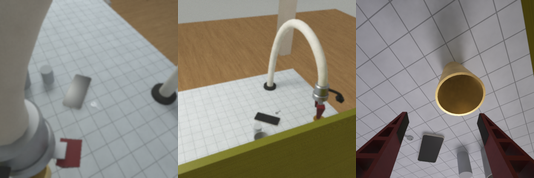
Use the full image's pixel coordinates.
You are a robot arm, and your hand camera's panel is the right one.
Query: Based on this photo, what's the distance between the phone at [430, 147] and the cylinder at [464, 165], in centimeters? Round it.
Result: 12
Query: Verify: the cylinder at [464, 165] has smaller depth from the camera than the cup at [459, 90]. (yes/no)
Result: no
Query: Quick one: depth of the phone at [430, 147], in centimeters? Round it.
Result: 34
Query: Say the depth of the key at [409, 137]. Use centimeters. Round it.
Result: 33
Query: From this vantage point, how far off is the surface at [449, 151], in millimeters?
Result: 368
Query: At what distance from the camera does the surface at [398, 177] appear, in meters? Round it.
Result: 0.45
